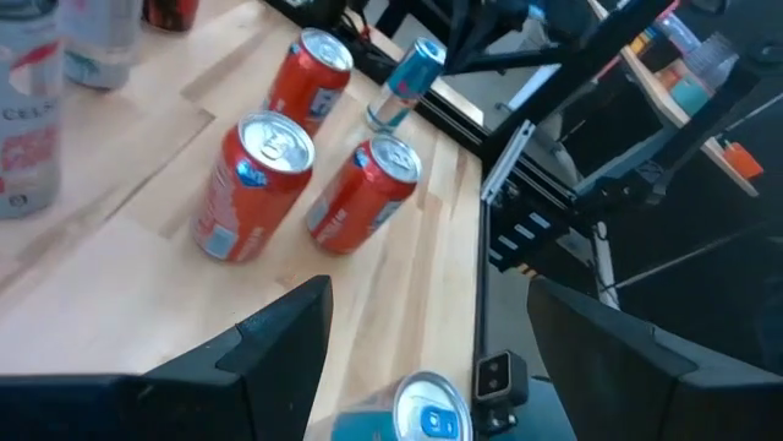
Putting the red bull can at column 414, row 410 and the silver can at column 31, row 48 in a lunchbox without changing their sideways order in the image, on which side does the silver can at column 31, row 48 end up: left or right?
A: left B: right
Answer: A: left
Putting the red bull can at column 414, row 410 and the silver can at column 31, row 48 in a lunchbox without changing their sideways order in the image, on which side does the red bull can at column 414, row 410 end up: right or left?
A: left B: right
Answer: B: right
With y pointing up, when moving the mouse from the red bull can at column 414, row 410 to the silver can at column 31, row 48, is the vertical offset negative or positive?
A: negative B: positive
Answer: B: positive
